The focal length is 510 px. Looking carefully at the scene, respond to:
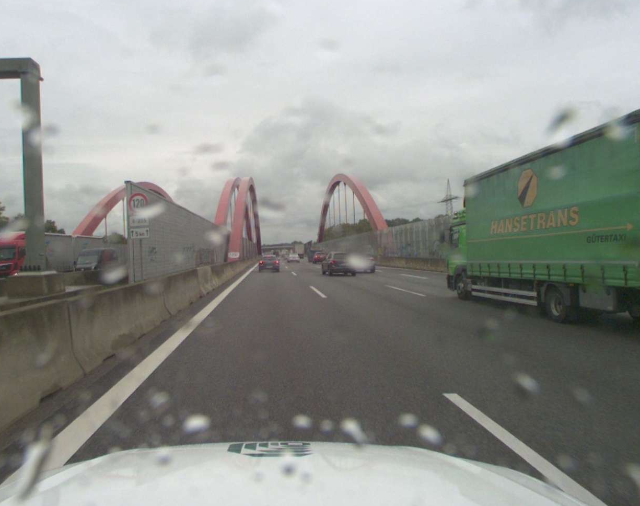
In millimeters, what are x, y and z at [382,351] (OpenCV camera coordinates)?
(898, 1485, 7915)

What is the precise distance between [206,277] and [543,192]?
508 inches

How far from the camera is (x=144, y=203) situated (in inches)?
667

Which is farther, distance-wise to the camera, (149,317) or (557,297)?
(557,297)

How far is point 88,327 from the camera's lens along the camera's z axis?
677cm

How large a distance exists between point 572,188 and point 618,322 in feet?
8.68

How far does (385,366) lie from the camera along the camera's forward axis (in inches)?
272

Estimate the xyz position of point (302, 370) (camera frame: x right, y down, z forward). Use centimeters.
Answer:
(-26, 150, 656)

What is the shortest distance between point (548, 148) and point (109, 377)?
9896mm

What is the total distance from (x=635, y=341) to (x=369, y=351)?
14.9 feet

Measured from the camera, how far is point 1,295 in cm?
1428

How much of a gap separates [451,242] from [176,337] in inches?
420

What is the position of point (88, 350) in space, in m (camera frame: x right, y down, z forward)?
(-3.19, 1.32, 6.61)

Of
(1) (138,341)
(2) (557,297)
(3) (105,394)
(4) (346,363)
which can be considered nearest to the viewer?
(3) (105,394)

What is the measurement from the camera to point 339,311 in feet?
43.6

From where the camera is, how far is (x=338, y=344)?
337 inches

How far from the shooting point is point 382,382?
6.00 m

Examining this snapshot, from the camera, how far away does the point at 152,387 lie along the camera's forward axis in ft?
19.5

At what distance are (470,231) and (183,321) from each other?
9261 millimetres

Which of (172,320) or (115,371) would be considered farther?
(172,320)

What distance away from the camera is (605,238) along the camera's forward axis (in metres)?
9.79

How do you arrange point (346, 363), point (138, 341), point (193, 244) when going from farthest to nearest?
point (193, 244) → point (138, 341) → point (346, 363)

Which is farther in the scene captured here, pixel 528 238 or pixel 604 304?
pixel 528 238
